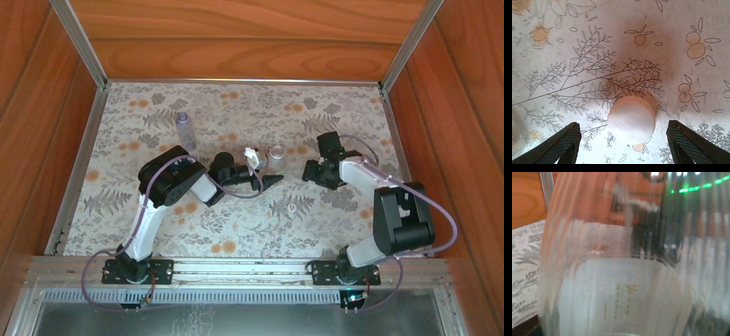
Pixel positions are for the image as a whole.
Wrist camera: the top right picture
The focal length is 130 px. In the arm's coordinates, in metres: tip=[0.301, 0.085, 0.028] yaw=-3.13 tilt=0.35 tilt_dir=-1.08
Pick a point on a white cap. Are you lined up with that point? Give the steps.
White cap: at (631, 118)
Where the gripper would land: (625, 124)
Offset right in the picture ≈ 0.005 m
Offset up in the picture ≈ 0.005 m
Picture right, in the arm's axes = (cos(yaw), sin(yaw)) = (cos(-3.13), sin(-3.13)) = (-1.000, -0.012)
Picture up, in the arm's axes = (-sin(yaw), cos(yaw)) = (0.012, -1.000)
Move = offset right · picture right + offset up · picture up = 0.005 · (-1.000, -0.012) + 0.005 · (0.012, -1.000) = (-0.005, -0.005) m
New position = tip + move = (0.301, 0.085) + (-0.005, -0.005) = (0.296, 0.080) m
Distance to move = √((-0.005)² + (-0.005)²) = 0.007 m
Lined up (within 0.02 m)? 0.007 < 0.02, so yes
